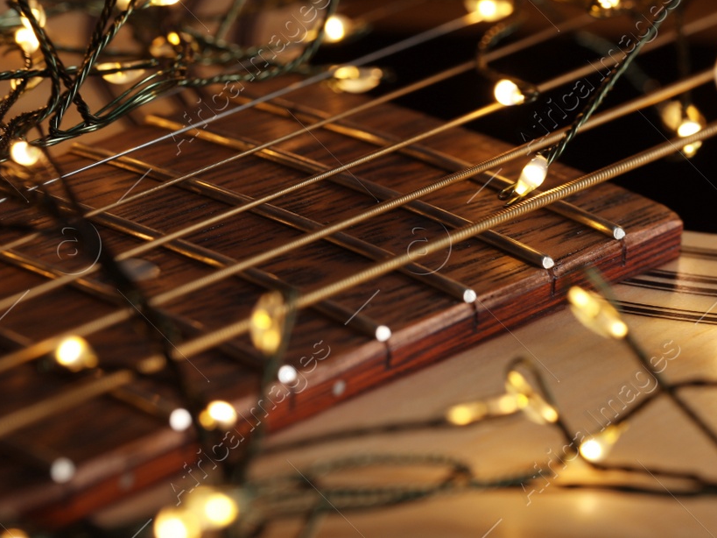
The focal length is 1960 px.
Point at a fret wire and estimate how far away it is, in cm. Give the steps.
Pixel: (369, 191)
Endpoints: (151, 115), (551, 261)
Size in the image = sqrt((551 - 151)^2 + (261 - 115)^2) = 426 px
Actual size ≈ 4.6 cm
Depth = focal length * actual size / size in the image = 1960 * 4.6 / 426 = 21.2 cm
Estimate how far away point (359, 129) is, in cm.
22.8
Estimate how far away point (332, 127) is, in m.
0.23
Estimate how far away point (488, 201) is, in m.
0.21
